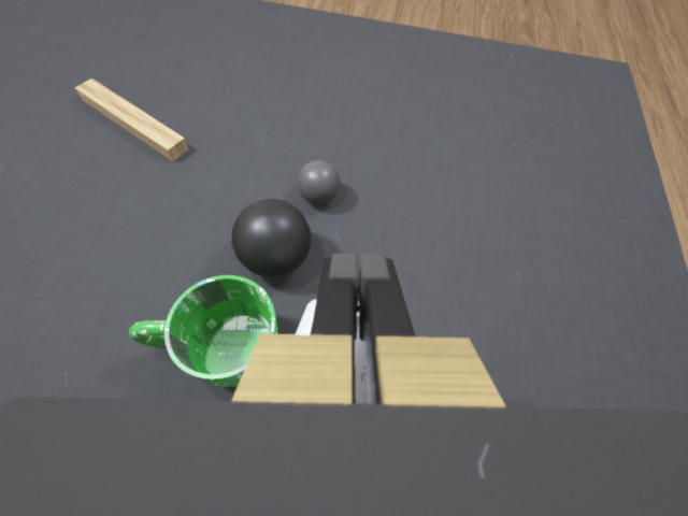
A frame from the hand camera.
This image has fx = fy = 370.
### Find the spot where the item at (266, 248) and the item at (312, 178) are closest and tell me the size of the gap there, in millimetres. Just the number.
29

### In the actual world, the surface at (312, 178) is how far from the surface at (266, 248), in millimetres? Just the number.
94

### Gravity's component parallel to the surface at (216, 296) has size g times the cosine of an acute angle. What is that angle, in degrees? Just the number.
4

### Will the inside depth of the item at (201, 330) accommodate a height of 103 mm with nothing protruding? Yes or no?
no

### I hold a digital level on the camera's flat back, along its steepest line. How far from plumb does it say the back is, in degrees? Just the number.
61

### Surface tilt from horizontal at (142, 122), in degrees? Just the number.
0

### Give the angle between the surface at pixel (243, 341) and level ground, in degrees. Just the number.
0

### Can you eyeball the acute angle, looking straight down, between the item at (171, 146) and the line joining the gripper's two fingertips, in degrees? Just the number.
35

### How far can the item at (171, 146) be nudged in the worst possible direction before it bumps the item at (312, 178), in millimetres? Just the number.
133

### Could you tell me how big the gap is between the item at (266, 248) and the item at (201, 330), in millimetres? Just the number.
21

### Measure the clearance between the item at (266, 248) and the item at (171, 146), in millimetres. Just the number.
132

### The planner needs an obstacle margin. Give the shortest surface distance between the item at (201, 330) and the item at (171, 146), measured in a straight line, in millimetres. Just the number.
188

